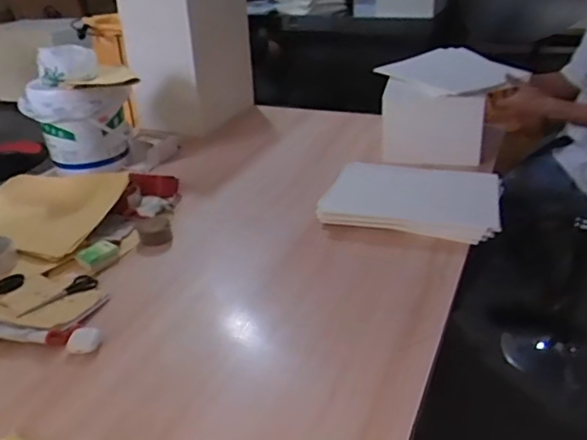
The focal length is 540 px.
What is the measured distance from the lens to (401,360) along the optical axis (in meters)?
0.925

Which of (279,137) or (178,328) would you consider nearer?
(178,328)

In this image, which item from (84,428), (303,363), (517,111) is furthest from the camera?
(517,111)

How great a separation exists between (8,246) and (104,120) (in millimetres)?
446

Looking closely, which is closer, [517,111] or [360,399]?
[360,399]

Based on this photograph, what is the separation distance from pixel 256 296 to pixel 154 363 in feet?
0.815

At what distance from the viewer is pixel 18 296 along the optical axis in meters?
1.013

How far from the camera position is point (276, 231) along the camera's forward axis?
1293 millimetres

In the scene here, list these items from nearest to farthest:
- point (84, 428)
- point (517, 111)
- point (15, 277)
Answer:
1. point (84, 428)
2. point (15, 277)
3. point (517, 111)

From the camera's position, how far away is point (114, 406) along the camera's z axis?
846 millimetres

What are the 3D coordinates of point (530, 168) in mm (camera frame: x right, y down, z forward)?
(660, -143, 1515)

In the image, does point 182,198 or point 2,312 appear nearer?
point 2,312

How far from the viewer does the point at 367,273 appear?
41.75 inches

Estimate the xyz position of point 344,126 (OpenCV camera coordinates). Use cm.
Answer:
(15.8, -28.7, 167.4)

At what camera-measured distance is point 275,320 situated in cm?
103.6

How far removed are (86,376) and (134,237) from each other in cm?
35.9

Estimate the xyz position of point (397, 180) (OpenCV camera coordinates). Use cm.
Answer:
(24.5, -9.4, 128.4)

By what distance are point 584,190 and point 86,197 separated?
1.201 m

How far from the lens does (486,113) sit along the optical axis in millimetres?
1320

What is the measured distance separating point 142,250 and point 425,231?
590 mm

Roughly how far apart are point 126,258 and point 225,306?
0.233 meters

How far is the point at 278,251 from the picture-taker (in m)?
1.200

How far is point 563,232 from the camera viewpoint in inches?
71.10
